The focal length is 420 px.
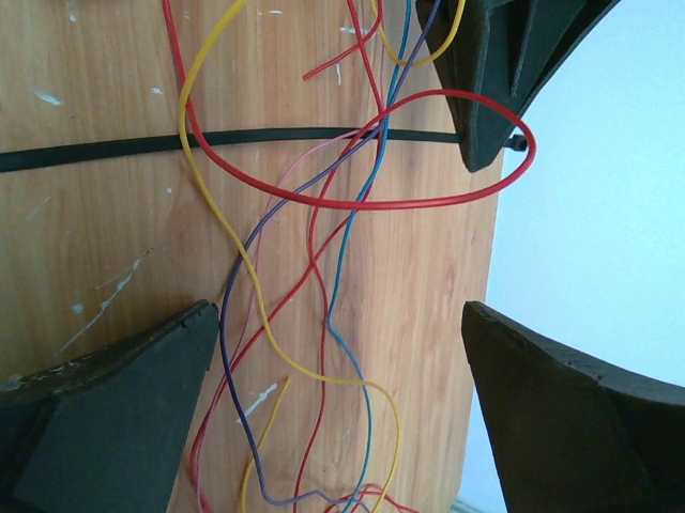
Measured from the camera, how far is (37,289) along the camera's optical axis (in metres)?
0.105

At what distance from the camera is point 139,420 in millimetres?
95

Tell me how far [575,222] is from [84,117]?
1.648 feet

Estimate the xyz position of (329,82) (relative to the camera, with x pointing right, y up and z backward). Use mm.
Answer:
(-5, 79, -191)

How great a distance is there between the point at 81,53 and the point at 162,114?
0.084 ft

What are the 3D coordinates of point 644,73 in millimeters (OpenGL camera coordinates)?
(309, 183, -417)

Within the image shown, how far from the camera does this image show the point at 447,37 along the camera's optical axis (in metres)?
0.166

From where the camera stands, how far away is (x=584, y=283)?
48.5cm

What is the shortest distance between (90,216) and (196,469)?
0.105m

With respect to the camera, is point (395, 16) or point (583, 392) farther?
point (395, 16)

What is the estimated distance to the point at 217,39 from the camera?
0.137 metres

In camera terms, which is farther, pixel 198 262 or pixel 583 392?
pixel 198 262

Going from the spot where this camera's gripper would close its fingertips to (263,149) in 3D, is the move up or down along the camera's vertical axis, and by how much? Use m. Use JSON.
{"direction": "up", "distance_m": 0.061}

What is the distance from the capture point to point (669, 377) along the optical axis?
1.503 feet

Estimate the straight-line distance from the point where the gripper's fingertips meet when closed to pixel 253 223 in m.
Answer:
0.045

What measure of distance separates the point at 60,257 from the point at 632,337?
0.552 metres

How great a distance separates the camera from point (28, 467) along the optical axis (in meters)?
0.063

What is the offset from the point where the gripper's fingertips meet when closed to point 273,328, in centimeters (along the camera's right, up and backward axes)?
(-2.3, -1.4, -3.9)

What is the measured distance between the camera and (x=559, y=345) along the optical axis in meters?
0.100

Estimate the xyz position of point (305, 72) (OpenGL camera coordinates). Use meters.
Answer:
(-0.014, 0.077, -0.176)

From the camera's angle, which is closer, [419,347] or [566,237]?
[419,347]

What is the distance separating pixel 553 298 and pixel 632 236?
109 mm

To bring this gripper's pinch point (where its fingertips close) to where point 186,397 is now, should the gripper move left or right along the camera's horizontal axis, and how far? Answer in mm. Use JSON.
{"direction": "left", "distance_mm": 39}

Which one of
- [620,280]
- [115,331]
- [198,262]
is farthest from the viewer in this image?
[620,280]

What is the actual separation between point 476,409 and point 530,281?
0.207 m

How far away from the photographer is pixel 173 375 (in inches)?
4.49

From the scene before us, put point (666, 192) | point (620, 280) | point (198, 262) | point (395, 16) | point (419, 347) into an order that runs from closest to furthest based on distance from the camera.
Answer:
1. point (198, 262)
2. point (395, 16)
3. point (419, 347)
4. point (666, 192)
5. point (620, 280)
